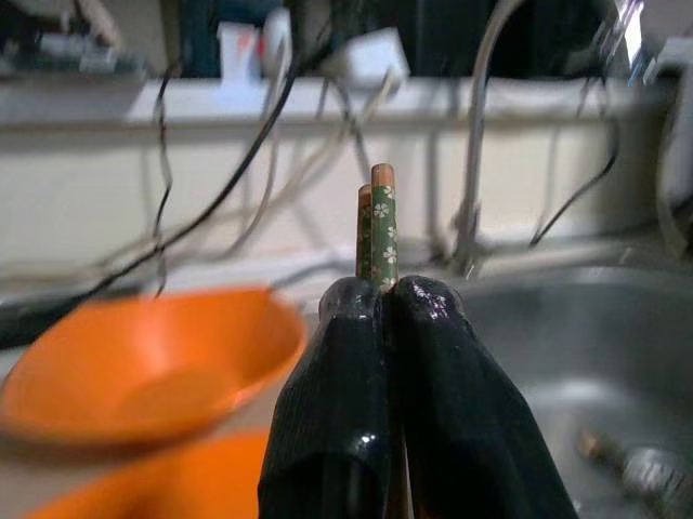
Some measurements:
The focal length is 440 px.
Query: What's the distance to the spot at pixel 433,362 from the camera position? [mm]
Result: It's 66 millimetres away.
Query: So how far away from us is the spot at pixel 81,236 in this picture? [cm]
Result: The spot at pixel 81,236 sits about 47.3 centimetres away.
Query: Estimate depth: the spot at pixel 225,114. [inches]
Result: Around 18.4 inches.
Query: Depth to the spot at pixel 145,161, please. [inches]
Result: 18.7 inches, roughly.
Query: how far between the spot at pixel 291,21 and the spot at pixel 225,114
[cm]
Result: My estimate is 13.3 centimetres.
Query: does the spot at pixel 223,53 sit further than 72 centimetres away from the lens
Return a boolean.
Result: False
